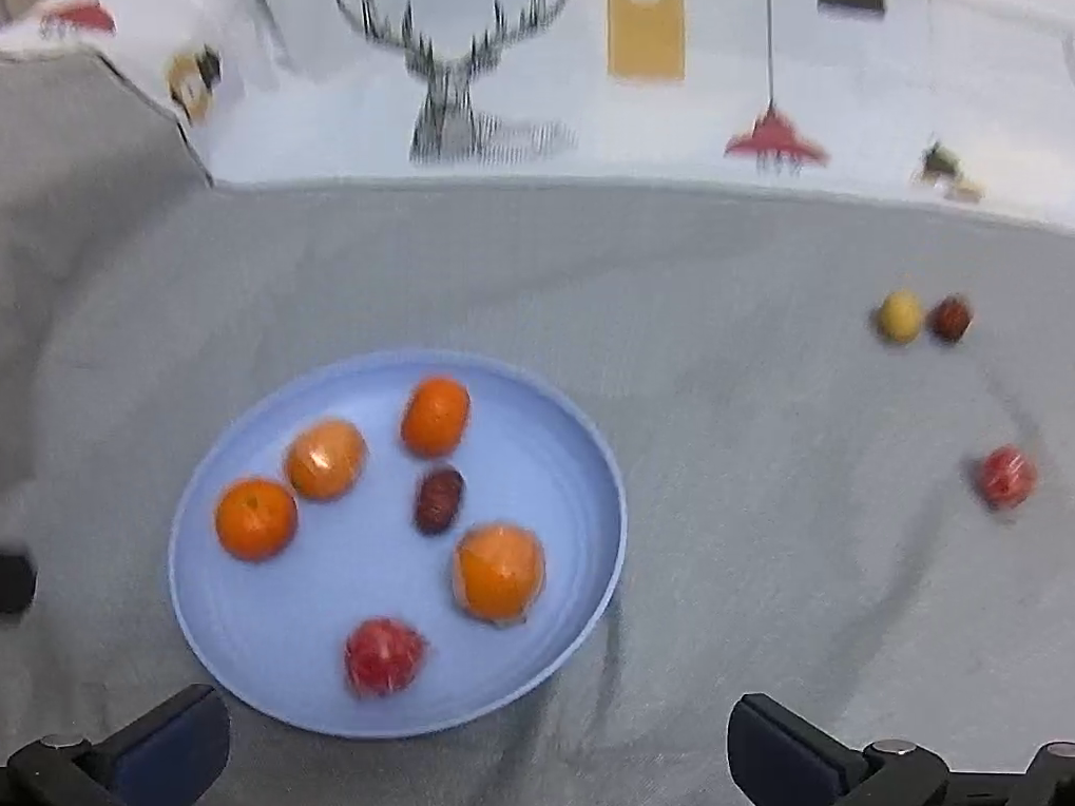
Horizontal move in the image needed to bring the printed pillow at pixel (x=646, y=38) to the dark red date at pixel (x=952, y=318): right.
Pushing the printed pillow at pixel (x=646, y=38) to the red wrapped fruit at pixel (x=384, y=655) moves it, in depth from the camera, closer
To reach the red wrapped fruit at pixel (x=384, y=655), the dark red date at pixel (x=952, y=318) would have to move horizontally in the image, toward the left.
